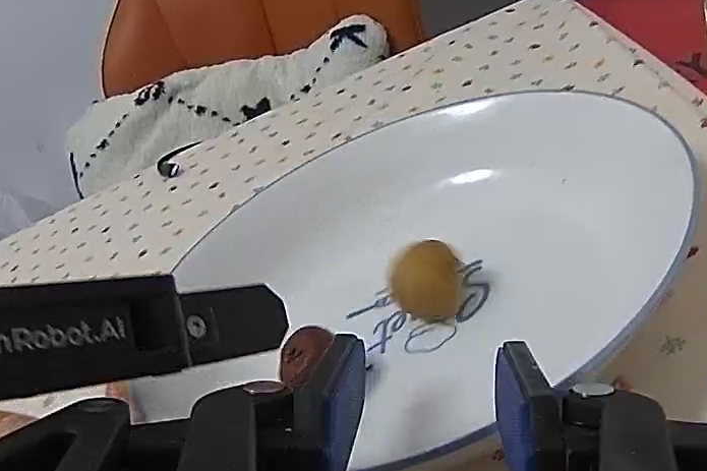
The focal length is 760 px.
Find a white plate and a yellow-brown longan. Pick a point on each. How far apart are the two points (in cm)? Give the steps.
White plate: pixel (561, 196), depth ≈ 28.4 cm
Yellow-brown longan: pixel (425, 275), depth ≈ 25.5 cm
Difference across the image ≈ 5.7 cm
Depth difference = 28.4 − 25.5 = 2.9 cm
Straight-line distance = √(difference across the image² + depth difference²) = √(5.7² + 2.9²) = 6.4 cm
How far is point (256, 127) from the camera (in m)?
0.551
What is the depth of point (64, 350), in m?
0.117
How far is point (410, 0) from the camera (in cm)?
84.9
